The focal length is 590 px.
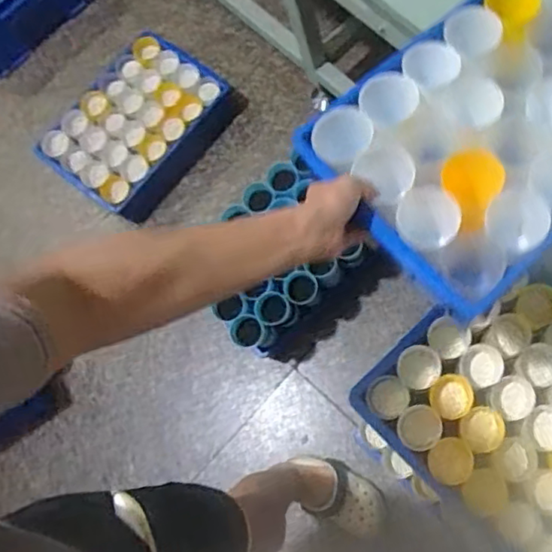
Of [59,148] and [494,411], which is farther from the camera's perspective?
[59,148]

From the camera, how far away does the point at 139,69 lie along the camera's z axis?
5.257 ft

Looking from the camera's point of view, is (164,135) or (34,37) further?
(34,37)

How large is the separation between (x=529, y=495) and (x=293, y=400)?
2.083 feet

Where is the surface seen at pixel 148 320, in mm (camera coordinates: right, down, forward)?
(-88, 34, 470)

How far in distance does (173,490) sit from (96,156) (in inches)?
41.75

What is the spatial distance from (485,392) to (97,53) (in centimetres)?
153.1

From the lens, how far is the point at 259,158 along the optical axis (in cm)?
158.0

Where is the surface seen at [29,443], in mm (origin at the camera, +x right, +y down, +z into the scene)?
(-540, 387, 1518)

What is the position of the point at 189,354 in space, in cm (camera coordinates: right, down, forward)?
(-17.7, 17.8, 140.2)

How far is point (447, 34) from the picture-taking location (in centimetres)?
64.2

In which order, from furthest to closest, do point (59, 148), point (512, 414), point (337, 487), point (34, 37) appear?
point (34, 37) > point (59, 148) > point (337, 487) > point (512, 414)

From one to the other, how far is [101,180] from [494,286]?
116.9cm

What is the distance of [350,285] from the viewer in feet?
4.47

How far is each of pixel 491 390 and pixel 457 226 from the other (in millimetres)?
379

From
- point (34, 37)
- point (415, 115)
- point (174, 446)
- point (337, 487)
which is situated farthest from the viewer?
point (34, 37)

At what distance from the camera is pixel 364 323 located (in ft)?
4.42

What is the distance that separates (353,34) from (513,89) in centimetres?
83.8

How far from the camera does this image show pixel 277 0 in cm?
182.6

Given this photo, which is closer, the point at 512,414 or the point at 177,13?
the point at 512,414

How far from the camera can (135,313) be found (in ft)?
1.50

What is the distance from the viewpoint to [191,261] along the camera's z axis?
474mm

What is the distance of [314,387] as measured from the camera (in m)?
1.33
